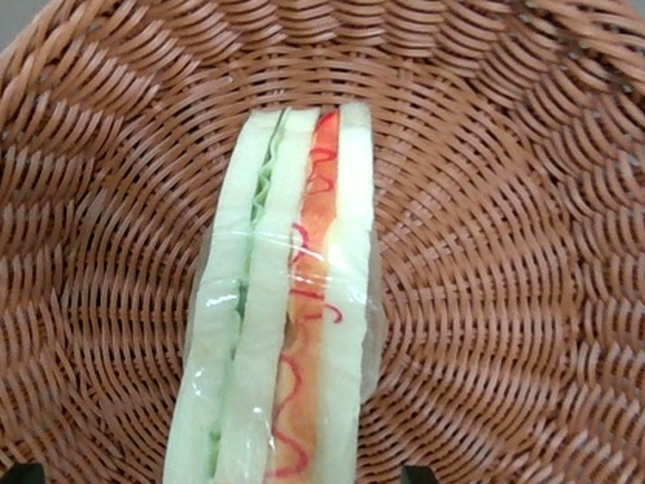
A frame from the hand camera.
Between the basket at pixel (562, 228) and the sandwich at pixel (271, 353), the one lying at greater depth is the basket.
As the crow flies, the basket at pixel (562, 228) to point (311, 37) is 126 millimetres.
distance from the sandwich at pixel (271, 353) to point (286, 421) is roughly 20 millimetres
